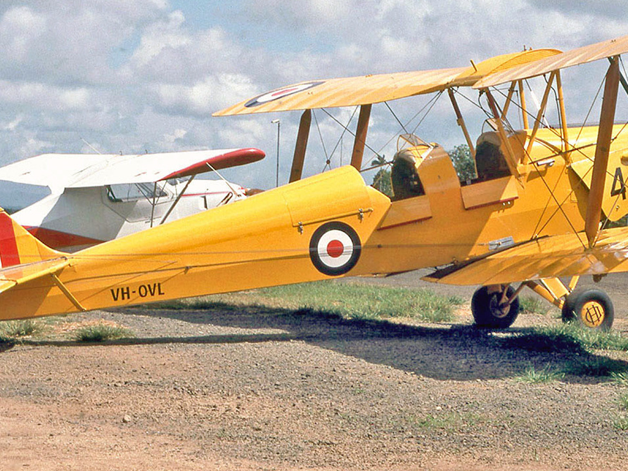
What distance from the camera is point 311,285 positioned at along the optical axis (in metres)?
19.7

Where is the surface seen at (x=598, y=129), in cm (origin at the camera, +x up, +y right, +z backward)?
(117, 314, -971)

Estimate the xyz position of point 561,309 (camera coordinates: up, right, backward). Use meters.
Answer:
(-0.98, 3.26, -11.66)

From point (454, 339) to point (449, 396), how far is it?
3.25 metres

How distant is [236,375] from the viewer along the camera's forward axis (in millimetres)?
8250

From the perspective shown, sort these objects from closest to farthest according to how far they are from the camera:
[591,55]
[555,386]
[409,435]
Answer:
[409,435], [555,386], [591,55]

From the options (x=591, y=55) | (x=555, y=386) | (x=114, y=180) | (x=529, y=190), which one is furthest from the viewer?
(x=114, y=180)

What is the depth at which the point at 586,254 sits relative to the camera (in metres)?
10.1

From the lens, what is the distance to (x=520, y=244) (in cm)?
1108

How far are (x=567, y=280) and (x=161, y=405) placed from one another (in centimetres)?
1274

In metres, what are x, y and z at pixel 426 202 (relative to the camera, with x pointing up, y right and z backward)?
(0.39, 1.36, -10.69)

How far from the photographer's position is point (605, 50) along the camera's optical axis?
9.31 m

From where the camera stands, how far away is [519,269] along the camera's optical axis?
397 inches

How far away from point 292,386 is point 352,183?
343cm

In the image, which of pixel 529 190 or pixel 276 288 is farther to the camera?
pixel 276 288

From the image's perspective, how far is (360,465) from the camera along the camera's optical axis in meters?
5.45

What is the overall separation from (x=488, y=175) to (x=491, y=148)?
1.19ft

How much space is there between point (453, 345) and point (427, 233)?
1442mm

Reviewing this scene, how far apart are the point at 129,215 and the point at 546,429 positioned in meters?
11.7

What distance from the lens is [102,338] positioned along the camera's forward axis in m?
10.3

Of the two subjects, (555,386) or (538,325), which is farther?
(538,325)

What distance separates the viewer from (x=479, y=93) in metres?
11.0
